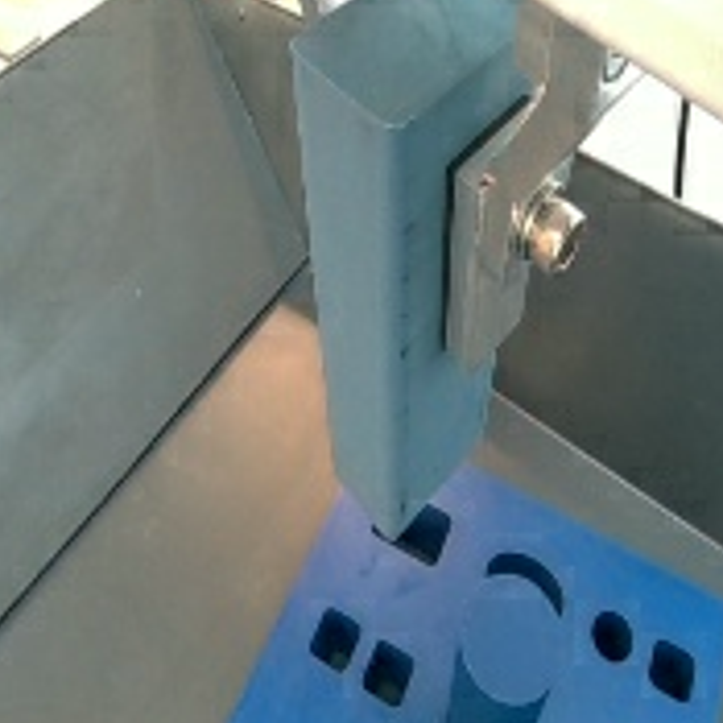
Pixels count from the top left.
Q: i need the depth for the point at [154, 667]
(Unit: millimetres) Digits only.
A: 400
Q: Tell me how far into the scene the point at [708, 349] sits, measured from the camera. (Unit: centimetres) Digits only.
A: 38.1
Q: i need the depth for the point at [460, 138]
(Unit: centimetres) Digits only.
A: 11.4
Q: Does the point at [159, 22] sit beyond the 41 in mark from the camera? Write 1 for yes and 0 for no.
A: 0
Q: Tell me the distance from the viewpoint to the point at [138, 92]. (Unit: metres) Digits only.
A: 0.497
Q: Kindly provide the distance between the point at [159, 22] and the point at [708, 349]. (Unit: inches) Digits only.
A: 17.0
